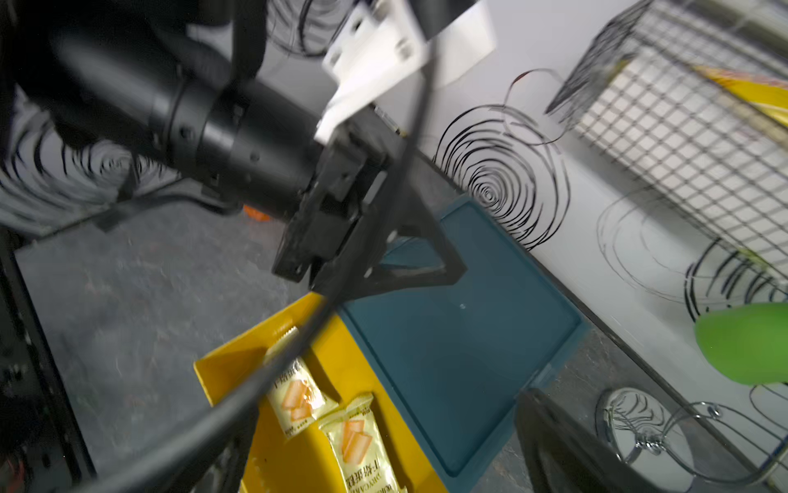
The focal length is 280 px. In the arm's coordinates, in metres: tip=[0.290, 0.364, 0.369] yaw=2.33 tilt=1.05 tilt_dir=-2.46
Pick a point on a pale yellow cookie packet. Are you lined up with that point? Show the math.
Pale yellow cookie packet: at (349, 427)
Spot straight below the gripper: (357, 424)
Gap right in the picture ≈ -0.008 m
Gap up in the picture ≈ -0.002 m
Picture right, in the arm's axes = (cos(yaw), sin(yaw)) = (cos(2.33), sin(2.33)) = (-0.688, 0.725)
Picture up, in the arm's axes = (-sin(yaw), cos(yaw)) = (-0.725, -0.688)
Move = gap right * picture right + gap up * picture up = -0.008 * (-0.688, 0.725) + (-0.002) * (-0.725, -0.688) = (0.007, -0.004) m
Target = tip + move = (0.290, 0.364) + (0.007, -0.004) = (0.297, 0.360) m
Distance to move = sqrt(0.007^2 + (-0.004)^2) = 0.008 m
Lined up (within 0.02 m)? 0.008 < 0.02, so yes
